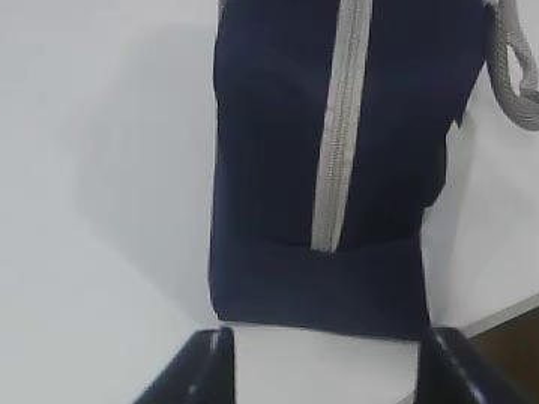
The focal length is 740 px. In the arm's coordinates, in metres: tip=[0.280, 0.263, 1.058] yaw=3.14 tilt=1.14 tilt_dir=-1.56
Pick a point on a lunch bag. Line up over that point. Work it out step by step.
Lunch bag: pixel (343, 122)
Where the gripper would land: below the picture
Error right in the picture: about 0.008 m
Error up in the picture: about 0.195 m
Picture right, in the arm's axes = (cos(yaw), sin(yaw)) = (cos(3.14), sin(3.14)) = (-1.000, 0.002)
Picture up, in the arm's axes = (-sin(yaw), cos(yaw)) = (-0.002, -1.000)
Move = error right * picture right + error up * picture up = 0.008 * (-1.000, 0.002) + 0.195 * (-0.002, -1.000) = (-0.008, -0.195) m
New position = tip + move = (0.280, 0.263) + (-0.008, -0.195) = (0.272, 0.068) m
Distance to move = sqrt((-0.008)^2 + (-0.195)^2) = 0.195 m
Lined up before the move (within 0.02 m)? 0.195 >= 0.02, so no
